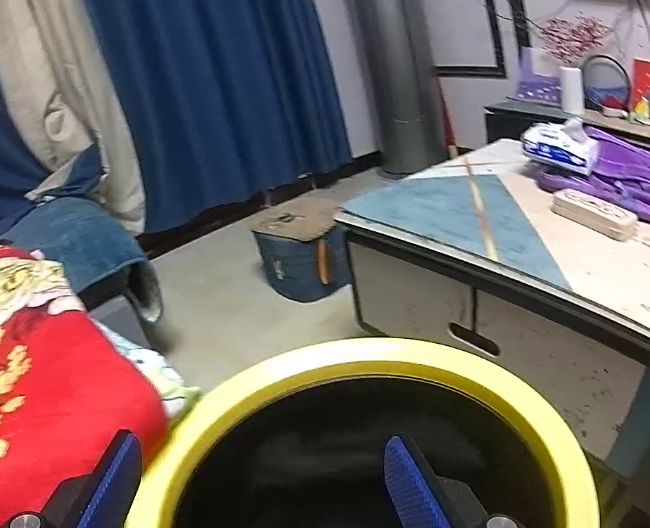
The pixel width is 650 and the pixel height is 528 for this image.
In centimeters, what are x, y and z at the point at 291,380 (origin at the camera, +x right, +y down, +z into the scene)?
(-2.4, 8.5, 31.0)

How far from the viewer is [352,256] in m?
0.858

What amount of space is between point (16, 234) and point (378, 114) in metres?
1.848

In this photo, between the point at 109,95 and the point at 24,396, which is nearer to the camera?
the point at 24,396

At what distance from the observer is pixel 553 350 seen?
0.545 m

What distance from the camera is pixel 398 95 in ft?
6.951

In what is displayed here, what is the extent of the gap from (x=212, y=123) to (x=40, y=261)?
5.323ft

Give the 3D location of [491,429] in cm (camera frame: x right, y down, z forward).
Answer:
(12.0, 11.1, 27.2)

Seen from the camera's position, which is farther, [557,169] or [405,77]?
[405,77]

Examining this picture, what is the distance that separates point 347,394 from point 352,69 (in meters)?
2.295

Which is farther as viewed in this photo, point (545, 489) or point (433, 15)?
point (433, 15)

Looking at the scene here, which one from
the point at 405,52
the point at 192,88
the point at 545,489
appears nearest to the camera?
the point at 545,489

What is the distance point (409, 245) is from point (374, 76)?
1.753 m

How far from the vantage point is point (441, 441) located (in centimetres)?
30.5

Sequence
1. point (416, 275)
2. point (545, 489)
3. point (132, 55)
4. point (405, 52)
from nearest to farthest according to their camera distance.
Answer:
point (545, 489), point (416, 275), point (132, 55), point (405, 52)

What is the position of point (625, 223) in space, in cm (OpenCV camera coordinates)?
(48.0, -8.4, 56.7)

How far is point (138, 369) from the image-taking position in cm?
25.5

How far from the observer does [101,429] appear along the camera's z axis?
20.7 centimetres

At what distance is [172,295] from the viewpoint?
5.183 feet

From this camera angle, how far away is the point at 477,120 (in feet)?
7.263

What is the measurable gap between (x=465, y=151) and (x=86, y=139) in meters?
1.951

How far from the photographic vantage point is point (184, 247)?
199.3 cm

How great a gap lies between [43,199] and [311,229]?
101.4cm
